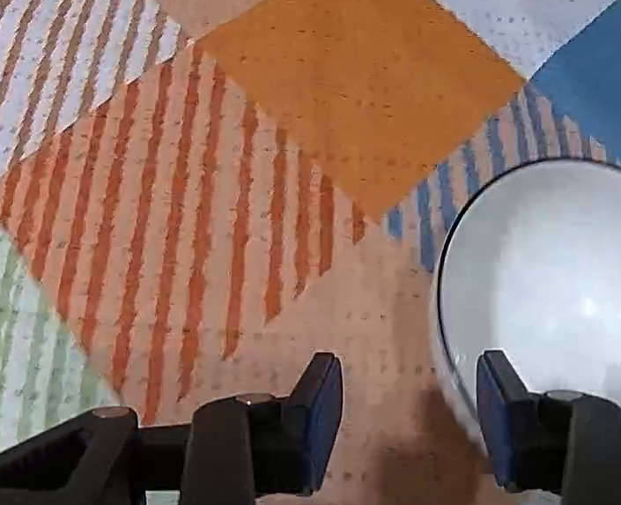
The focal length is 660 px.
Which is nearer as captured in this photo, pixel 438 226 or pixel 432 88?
pixel 438 226

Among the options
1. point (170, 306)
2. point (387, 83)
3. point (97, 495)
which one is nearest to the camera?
point (97, 495)

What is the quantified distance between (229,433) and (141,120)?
214mm

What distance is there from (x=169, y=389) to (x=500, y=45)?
0.788 ft

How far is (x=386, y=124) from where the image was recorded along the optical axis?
0.30 m

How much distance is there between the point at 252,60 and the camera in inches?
11.91

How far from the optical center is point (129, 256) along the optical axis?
0.25 metres

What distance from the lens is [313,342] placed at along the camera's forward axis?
24.8 cm

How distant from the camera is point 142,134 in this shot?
0.28 m

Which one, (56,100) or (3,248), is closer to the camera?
(3,248)

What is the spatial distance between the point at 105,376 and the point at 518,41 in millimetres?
265

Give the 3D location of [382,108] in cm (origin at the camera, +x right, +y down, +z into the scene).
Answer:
(3.3, -6.7, 30.0)

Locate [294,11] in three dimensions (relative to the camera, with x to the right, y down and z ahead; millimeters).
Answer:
(-10, -121, 319)

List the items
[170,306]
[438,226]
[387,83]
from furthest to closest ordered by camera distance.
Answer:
[387,83] > [438,226] > [170,306]

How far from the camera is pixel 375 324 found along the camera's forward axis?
25.5 centimetres

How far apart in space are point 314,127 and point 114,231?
3.89 inches

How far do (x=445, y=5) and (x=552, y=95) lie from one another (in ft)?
0.25

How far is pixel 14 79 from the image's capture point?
0.28 metres

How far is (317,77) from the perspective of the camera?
0.30 meters

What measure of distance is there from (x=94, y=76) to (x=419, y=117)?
0.15 m

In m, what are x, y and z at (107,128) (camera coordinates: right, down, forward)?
(-0.090, -0.053, 0.277)

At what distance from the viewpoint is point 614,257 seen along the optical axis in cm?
23.0

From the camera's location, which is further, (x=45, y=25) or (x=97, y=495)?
(x=45, y=25)
